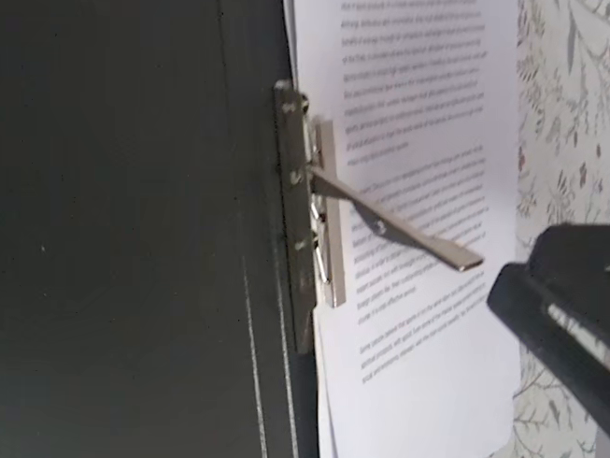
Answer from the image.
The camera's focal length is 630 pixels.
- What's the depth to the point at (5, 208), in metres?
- 0.152 m
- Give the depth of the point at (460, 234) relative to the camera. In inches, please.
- 16.2 in
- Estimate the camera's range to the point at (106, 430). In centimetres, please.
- 18.3 cm
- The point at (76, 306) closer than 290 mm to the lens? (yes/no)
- yes
